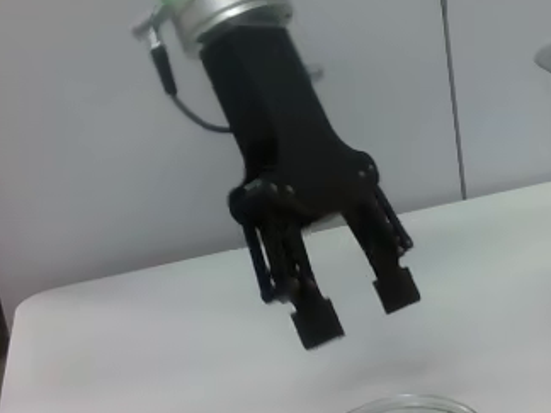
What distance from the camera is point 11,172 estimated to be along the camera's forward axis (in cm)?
84.1

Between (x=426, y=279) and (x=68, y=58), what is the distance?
0.329 m

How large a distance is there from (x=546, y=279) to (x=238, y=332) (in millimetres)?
218

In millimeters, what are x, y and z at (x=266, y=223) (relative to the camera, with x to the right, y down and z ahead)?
(-5, 9, 519)

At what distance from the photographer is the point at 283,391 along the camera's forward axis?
63.6cm

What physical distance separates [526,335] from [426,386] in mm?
82

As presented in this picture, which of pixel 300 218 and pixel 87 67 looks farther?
pixel 87 67

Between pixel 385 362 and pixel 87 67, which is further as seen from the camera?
pixel 87 67

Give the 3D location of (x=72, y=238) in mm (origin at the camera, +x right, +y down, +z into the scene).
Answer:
(-167, 26, 864)

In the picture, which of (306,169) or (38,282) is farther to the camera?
(38,282)

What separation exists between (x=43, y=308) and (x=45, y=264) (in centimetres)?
5.7

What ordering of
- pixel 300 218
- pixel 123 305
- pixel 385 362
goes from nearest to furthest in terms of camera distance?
1. pixel 300 218
2. pixel 385 362
3. pixel 123 305

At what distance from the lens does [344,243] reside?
84.1cm

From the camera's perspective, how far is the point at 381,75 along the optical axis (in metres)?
0.855

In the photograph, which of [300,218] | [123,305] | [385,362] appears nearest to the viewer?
[300,218]

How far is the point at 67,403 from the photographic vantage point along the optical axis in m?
0.672

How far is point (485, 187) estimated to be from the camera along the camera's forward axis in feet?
2.945

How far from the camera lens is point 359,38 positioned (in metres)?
0.843

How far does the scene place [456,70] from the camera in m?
0.863

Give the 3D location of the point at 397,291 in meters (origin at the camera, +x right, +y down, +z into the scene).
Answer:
(0.066, 0.046, 0.556)

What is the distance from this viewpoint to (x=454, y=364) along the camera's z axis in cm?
63.1

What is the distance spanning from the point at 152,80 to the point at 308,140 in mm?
333

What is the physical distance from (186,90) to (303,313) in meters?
0.354
